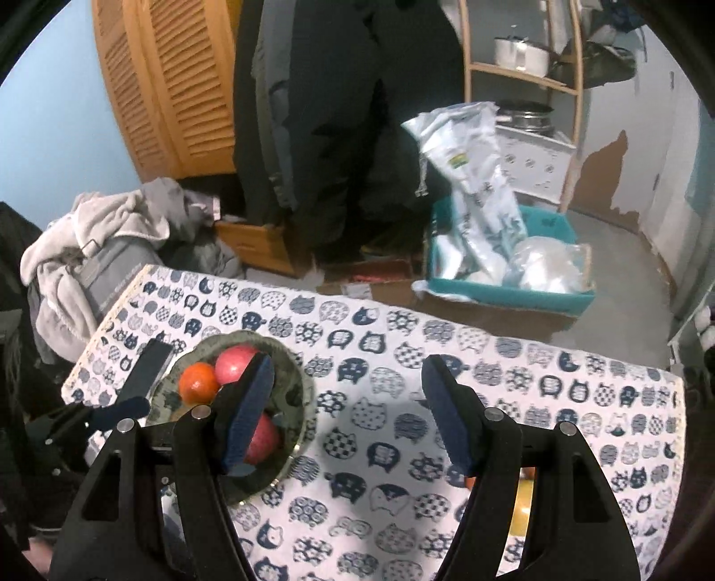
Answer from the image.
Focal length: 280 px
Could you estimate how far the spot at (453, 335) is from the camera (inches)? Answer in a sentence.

In camera coordinates, the spot at (453, 335) has a depth of 13.6 inches.

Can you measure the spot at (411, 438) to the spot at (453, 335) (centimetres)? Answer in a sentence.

The segment joining the spot at (411, 438) and the spot at (453, 335) has a length of 14.6 centimetres.

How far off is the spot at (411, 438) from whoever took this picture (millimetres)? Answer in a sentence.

The spot at (411, 438) lies at roughly 277 millimetres from the camera.

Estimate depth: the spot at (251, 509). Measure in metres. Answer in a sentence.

Looking through the camera, the spot at (251, 509) is about 0.230 metres away.

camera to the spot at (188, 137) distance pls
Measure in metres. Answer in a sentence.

The spot at (188, 137) lies at roughly 0.679 metres from the camera.

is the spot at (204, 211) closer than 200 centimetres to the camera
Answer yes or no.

yes

